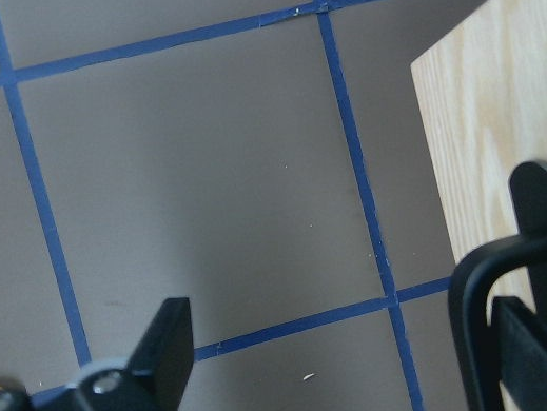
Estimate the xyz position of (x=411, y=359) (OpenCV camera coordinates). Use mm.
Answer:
(109, 122, 385)

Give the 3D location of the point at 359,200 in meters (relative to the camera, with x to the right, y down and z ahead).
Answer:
(0.067, -0.004, 0.379)

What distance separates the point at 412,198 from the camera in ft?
1.245

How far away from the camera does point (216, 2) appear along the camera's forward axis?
370mm

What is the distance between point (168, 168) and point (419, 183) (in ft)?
0.635

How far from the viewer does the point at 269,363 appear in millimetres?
384

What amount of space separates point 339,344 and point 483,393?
25.1 centimetres

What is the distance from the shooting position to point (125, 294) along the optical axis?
379 mm

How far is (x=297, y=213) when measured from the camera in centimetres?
37.9

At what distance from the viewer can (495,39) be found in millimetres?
179

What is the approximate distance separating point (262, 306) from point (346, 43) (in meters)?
0.211

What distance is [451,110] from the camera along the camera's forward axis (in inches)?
8.89

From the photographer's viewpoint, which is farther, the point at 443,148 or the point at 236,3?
the point at 236,3

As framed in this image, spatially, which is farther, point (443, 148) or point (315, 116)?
point (315, 116)

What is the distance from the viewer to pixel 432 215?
38.0 centimetres

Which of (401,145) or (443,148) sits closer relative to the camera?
(443,148)

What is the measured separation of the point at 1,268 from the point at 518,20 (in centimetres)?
37.1

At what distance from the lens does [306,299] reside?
38.2cm

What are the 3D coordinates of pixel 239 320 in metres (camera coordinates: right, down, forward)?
(-0.025, 0.088, 0.382)

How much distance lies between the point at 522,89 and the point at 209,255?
264 mm

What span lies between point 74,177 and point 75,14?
4.75 inches
